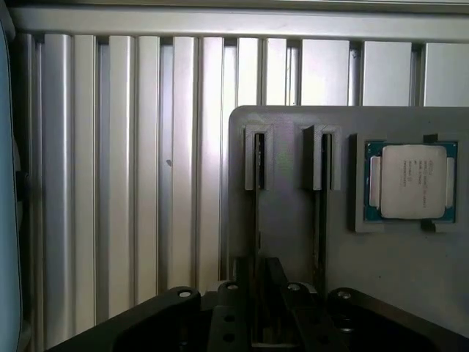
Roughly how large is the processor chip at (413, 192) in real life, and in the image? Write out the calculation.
Real span: about 4.2 cm
Edges: (413, 144), (413, 218)
Span in the image = 218 - 144 = 74 px
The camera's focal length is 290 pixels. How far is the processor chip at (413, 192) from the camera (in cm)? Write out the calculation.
Distance = focal length * real span / span in the image = 290 * 4.2 / 74 = 16.5 cm
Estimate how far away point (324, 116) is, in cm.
17.4
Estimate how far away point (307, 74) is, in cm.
18.2
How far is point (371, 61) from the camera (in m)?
0.18
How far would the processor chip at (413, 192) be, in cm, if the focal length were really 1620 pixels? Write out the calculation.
Distance = focal length * real span / span in the image = 1620 * 4.2 / 74 = 91.9 cm
